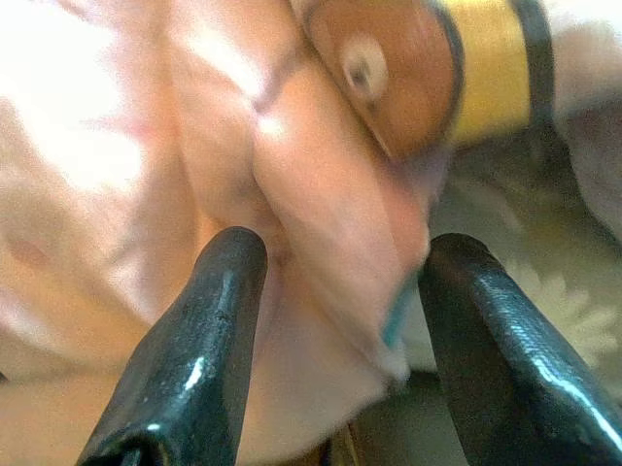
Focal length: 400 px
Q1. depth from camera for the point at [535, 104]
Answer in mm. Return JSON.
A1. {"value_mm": 68}

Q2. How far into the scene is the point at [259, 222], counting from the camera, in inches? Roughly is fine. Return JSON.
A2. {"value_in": 4}

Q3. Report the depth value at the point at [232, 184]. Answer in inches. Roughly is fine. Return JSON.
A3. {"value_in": 4}

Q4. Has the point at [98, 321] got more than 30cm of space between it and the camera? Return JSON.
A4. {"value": false}

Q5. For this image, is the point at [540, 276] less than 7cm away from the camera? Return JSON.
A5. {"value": false}

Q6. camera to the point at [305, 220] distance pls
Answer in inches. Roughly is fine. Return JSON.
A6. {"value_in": 4}

